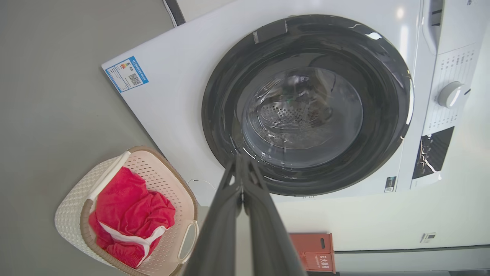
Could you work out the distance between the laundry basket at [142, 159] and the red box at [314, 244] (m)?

I'd say 1.624 metres.

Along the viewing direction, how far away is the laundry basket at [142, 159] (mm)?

Somewhere near 467 millimetres.

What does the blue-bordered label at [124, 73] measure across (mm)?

Around 68 millimetres, I'd say.

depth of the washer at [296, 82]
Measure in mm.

About 446 millimetres from the camera.

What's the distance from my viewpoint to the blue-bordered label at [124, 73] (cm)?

It's roughly 48.5 centimetres from the lens.

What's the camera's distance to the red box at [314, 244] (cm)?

That's 154.1 centimetres.

